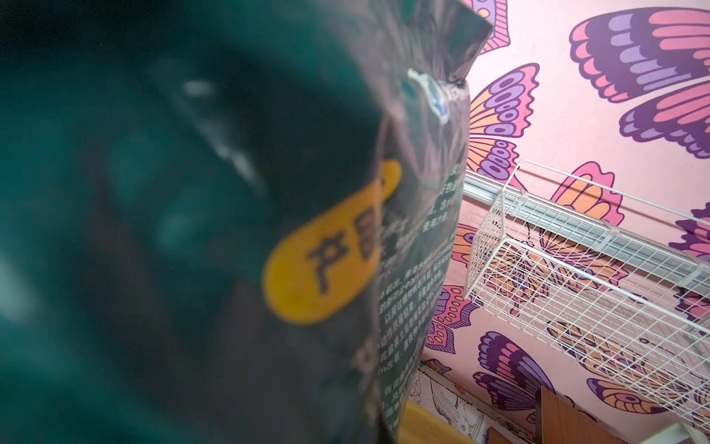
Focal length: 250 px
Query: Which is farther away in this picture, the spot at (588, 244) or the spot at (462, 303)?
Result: I'd go with the spot at (462, 303).
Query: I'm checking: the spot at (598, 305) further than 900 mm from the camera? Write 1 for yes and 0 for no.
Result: 0
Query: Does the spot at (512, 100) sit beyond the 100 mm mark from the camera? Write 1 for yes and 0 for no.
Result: 1
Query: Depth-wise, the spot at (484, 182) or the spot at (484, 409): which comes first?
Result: The spot at (484, 182) is closest.
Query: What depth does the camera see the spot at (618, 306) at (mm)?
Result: Its depth is about 374 mm.
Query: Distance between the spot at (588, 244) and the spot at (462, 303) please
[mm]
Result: About 222 mm apart.
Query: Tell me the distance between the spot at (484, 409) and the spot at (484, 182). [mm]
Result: Estimated: 452 mm.
